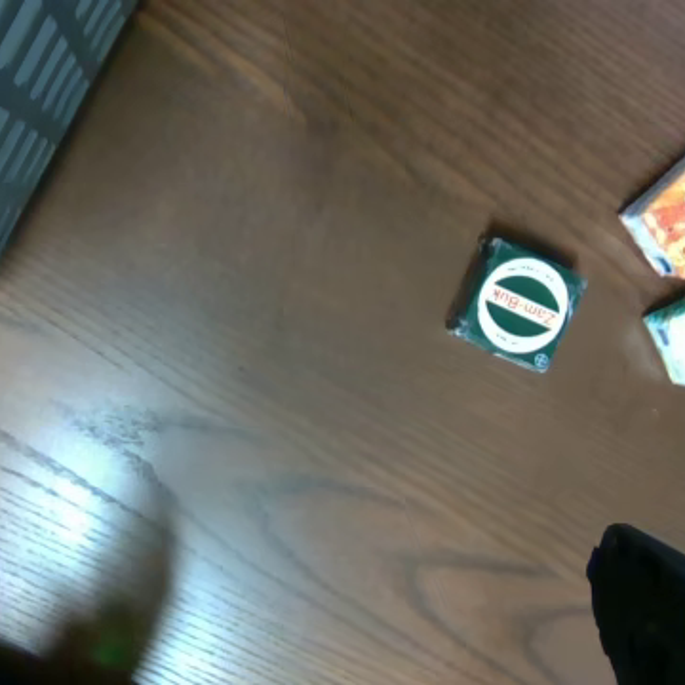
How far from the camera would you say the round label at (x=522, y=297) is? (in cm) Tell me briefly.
It's about 36.2 centimetres away.
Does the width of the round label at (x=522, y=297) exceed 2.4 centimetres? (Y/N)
Y
